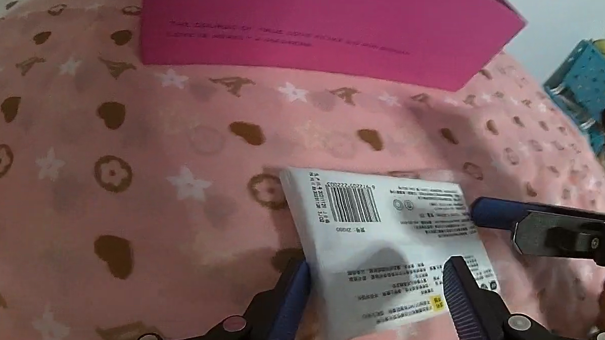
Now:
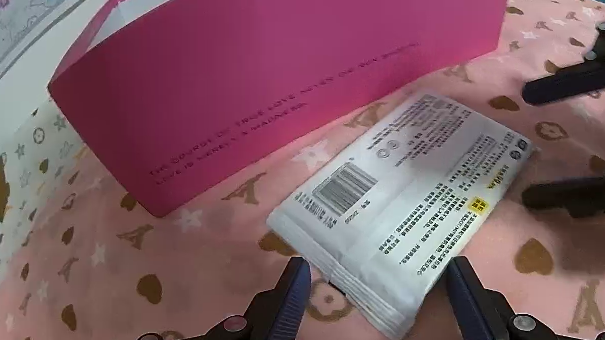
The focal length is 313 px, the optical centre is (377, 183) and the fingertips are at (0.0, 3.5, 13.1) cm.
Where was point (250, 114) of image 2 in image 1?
[273, 28]
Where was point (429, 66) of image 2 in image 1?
[406, 76]
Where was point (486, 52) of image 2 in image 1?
[448, 90]
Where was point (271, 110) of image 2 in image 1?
[287, 35]
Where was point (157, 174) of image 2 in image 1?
[175, 26]
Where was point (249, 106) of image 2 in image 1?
[276, 23]
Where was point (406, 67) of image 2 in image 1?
[389, 66]
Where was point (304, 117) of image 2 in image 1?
[303, 55]
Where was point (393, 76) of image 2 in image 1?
[378, 66]
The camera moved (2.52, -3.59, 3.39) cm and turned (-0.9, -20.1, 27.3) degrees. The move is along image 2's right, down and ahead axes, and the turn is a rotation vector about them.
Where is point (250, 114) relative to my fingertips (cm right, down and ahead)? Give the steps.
In image 1: (273, 28)
Lens distortion: too large to triangulate
Depth ≈ 15.0 cm
Right of the camera ≈ -6.6 cm
Down from the camera ≈ -3.6 cm
From the fingertips = (right, down, depth) − fingertips = (-6.6, -3.6, 15.0) − (0.0, 3.5, 13.1) = (-6.6, -7.1, 1.9) cm
Between the fingers? no
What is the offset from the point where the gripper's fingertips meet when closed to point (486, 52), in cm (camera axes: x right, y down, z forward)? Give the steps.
In image 1: (448, 90)
Lens distortion: too large to triangulate
Depth ≈ 23.0 cm
Right of the camera ≈ 9.0 cm
Down from the camera ≈ -10.8 cm
From the fingertips = (right, down, depth) − fingertips = (9.0, -10.8, 23.0) − (0.0, 3.5, 13.1) = (9.0, -14.3, 9.9) cm
Between the fingers? no
